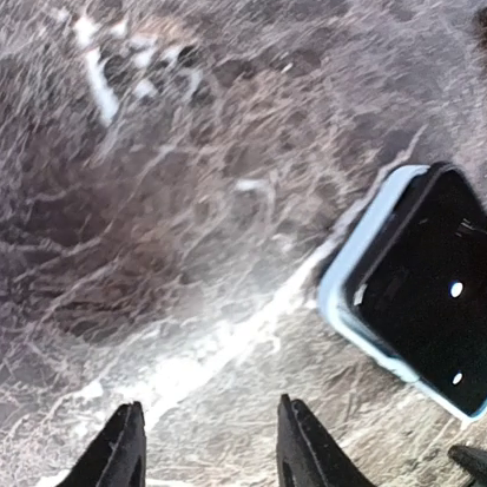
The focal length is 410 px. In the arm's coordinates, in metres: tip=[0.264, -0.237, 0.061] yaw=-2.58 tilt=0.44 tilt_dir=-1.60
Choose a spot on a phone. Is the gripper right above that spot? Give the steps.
Phone: pixel (420, 287)
Spot straight below the gripper: (176, 348)
Offset right in the image ≈ 0.094 m
Offset up in the image ≈ 0.018 m
Image right, in the arm's axes = (cos(yaw), sin(yaw)) = (cos(-2.58), sin(-2.58)) = (-0.846, -0.533)
Image up, in the arm's axes = (-sin(yaw), cos(yaw)) = (0.533, -0.846)
Move = offset right · image right + offset up · image up = 0.094 · (-0.846, -0.533) + 0.018 · (0.533, -0.846) = (-0.070, -0.065) m
Target = tip + move = (0.264, -0.237) + (-0.070, -0.065) = (0.194, -0.302) m
Distance to move = √((-0.070)² + (-0.065)²) = 0.096 m
Lined up (within 0.02 m)? 0.096 ≥ 0.02, so no
